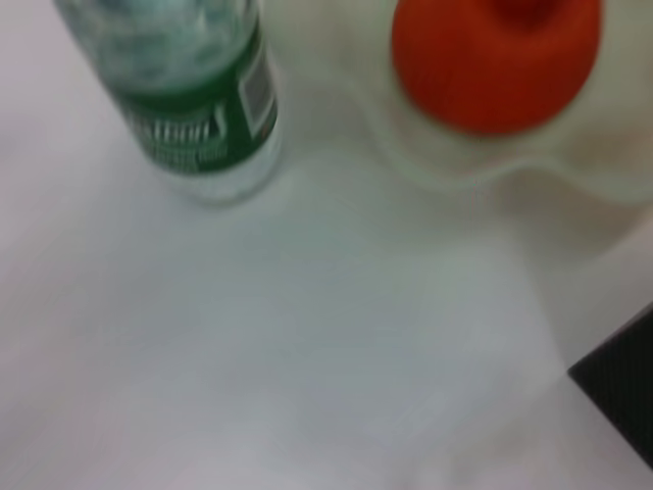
[request] Check whether the camera can see a bottle. Write 1 for yes and 0 for no.
[reply] 1
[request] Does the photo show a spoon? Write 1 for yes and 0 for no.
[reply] 0
